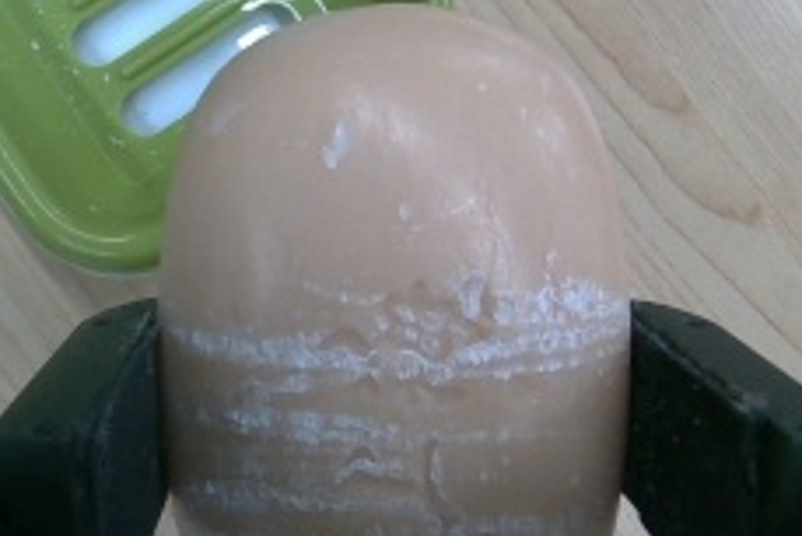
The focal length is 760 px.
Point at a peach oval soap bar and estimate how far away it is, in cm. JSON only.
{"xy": [393, 296], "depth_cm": 7.1}
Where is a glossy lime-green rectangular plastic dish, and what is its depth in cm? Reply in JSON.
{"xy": [64, 19], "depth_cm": 15.9}
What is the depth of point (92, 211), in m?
0.15
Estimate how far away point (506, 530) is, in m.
0.08
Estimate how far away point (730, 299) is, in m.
0.19
